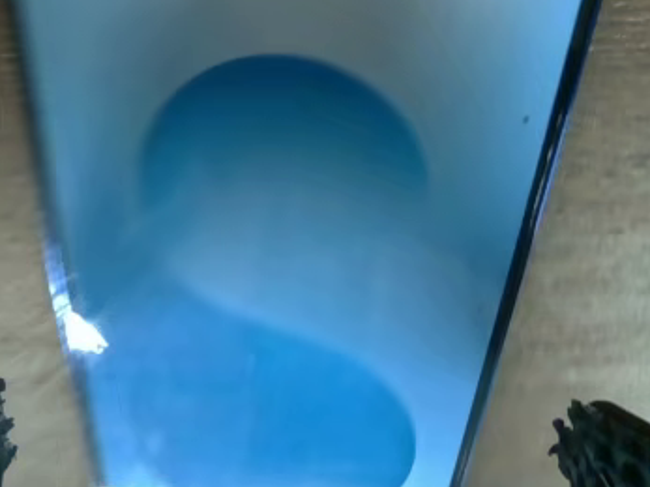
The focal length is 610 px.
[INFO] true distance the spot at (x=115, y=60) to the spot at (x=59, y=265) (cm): 4.1
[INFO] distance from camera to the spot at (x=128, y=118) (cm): 9.3
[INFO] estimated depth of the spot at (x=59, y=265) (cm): 10.9
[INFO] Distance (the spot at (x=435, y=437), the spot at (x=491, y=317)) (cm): 3.1
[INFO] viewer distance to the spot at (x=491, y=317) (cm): 11.0
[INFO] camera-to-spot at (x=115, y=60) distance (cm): 8.8
